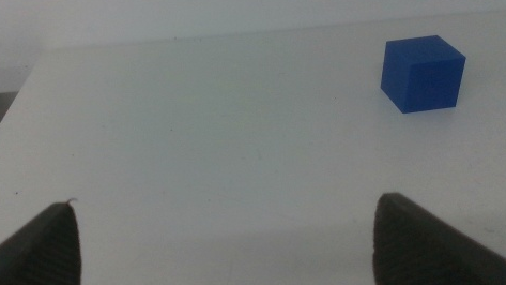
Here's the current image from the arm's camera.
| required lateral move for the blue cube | Right. |
